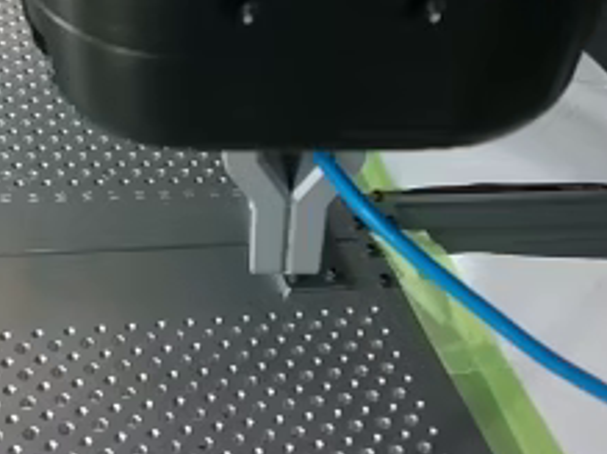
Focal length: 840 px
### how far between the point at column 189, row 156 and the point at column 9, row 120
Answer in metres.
around 0.148 metres

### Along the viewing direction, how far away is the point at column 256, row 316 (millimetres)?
around 584 millimetres

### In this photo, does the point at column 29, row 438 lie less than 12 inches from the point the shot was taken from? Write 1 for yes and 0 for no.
0

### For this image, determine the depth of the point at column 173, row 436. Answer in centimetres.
around 50.0 centimetres

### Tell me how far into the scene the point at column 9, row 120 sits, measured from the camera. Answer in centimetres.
around 65.8 centimetres

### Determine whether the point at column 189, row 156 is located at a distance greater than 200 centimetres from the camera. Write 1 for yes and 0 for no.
0

